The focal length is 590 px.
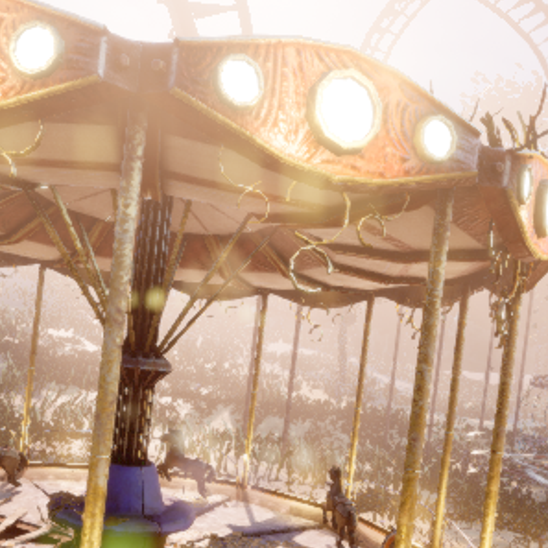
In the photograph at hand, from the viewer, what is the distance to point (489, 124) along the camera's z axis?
12.5 feet

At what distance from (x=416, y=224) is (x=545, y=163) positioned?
916mm

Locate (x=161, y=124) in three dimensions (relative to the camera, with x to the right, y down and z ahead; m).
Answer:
(-0.62, -0.78, 3.28)

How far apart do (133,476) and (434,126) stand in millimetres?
4556

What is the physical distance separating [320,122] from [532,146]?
1983 millimetres

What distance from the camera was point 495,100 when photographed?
8400 cm

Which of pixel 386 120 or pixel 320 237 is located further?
pixel 320 237

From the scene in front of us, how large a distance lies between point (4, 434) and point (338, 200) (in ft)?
46.2

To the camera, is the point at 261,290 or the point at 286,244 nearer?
the point at 286,244

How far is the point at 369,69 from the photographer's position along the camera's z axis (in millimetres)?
3265

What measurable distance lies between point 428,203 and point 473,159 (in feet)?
2.37

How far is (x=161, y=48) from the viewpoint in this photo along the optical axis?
9.35ft

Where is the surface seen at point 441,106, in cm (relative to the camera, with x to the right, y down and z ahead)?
(88, -86, 343)

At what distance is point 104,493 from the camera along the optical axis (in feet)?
9.01

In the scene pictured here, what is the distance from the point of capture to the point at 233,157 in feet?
11.9

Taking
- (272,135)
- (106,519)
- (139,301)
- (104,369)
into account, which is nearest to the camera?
(104,369)

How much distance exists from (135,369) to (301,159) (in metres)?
3.78

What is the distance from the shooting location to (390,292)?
29.3 ft

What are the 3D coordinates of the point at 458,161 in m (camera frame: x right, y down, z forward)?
(0.99, -0.58, 3.47)

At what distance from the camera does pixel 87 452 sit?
47.1 feet

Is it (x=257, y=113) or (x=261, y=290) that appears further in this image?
(x=261, y=290)

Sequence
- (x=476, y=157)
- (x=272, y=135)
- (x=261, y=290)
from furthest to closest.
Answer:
(x=261, y=290), (x=476, y=157), (x=272, y=135)

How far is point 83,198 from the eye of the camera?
7087 millimetres
